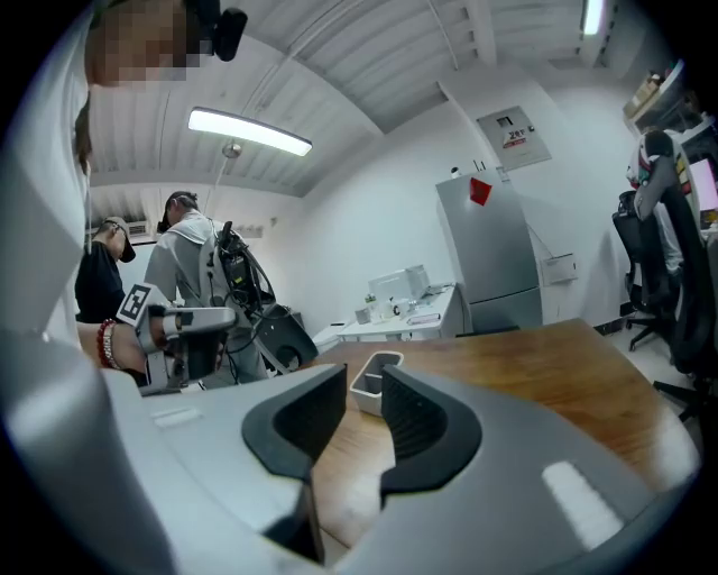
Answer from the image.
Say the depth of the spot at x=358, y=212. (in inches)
83.3 in
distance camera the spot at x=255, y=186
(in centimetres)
211.4 cm
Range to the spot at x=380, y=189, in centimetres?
187.9 cm
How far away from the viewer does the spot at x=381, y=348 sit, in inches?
26.0 in
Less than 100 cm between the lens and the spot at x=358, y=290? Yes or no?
No
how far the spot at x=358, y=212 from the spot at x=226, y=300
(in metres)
1.914 m
